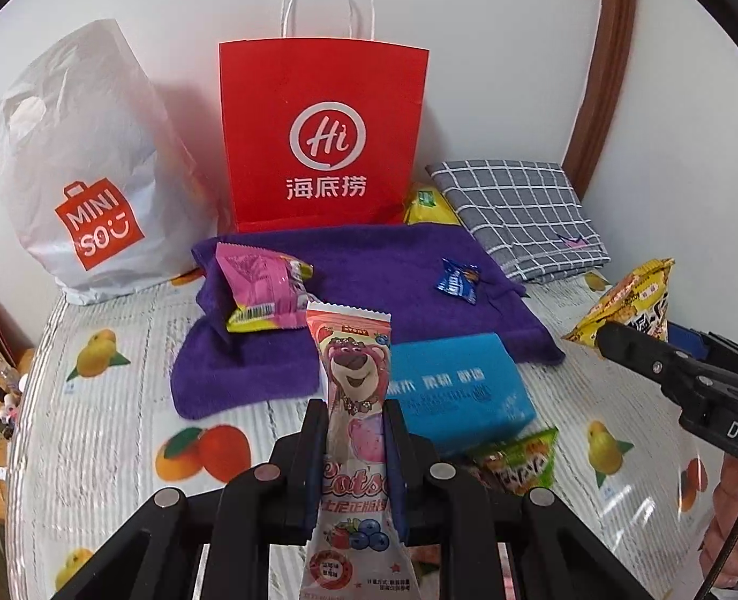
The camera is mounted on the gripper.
So how far away from us is point <508, 73> in this picture in mm? A rough figure will do. Answer in JSON.
=> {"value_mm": 435}
So how far away from us is point <432, 533> in this picture in mm? A rough figure will do. Answer in JSON.
=> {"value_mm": 59}
So how far away from us is point <139, 409> in this picture in mm? A rough figure will do. Answer in JSON.
=> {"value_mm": 230}
So how far away from us is point <279, 319> in this picture in mm? A rough figure will do. Answer in JSON.
=> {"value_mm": 296}
So how far away from us is point <378, 584> in this picture in mm? A rough figure will do. Answer in JSON.
=> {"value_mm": 61}
So how far away from us is point <302, 54> in this picture in mm? A rough figure will do. Answer in JSON.
=> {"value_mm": 260}
how about point <106, 171>, is it farther than 460 millimetres from the camera
Answer in JSON.
=> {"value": false}
